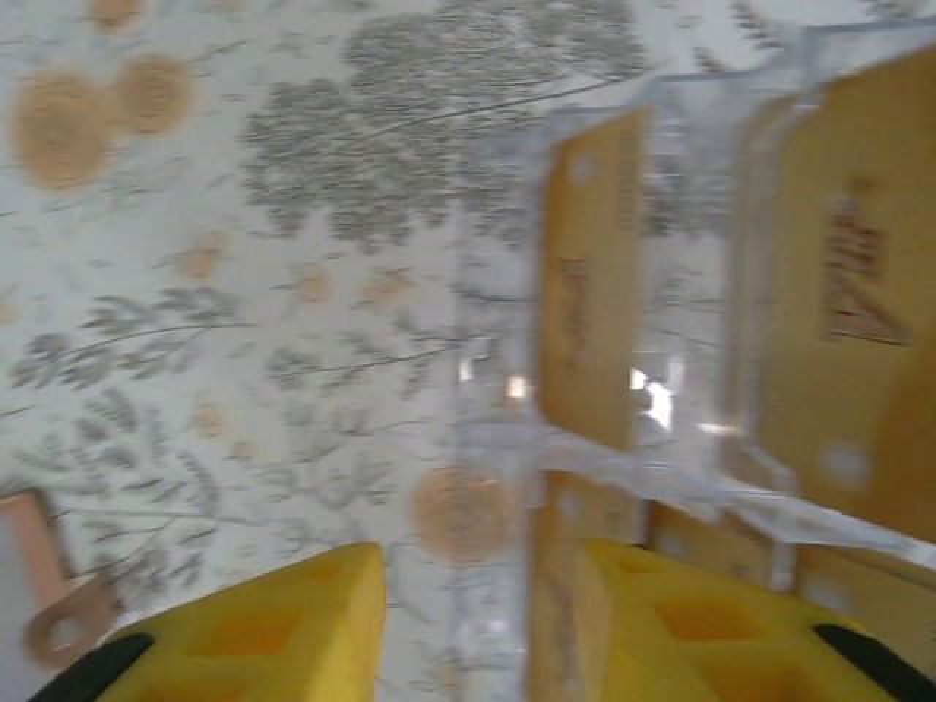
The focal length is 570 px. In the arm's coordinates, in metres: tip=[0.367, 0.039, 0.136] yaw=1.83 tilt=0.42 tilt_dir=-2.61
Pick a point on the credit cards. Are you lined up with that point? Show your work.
Credit cards: pixel (593, 293)
Spot straight below the gripper: (513, 432)
Error right in the image ≈ 0.024 m
Error up in the image ≈ 0.048 m
Image right, in the arm's axes = (cos(yaw), sin(yaw)) = (cos(1.83), sin(1.83)) = (-0.256, 0.967)
Image up, in the arm's axes = (-sin(yaw), cos(yaw)) = (-0.967, -0.256)
Move = error right · image right + error up · image up = 0.024 · (-0.256, 0.967) + 0.048 · (-0.967, -0.256) = (-0.053, 0.011) m
Goal = tip + move = (0.367, 0.039) + (-0.053, 0.011) = (0.314, 0.050) m
Distance to move = √((-0.053)² + 0.011²) = 0.054 m
Lined up (within 0.02 m)? 0.054 ≥ 0.02, so no
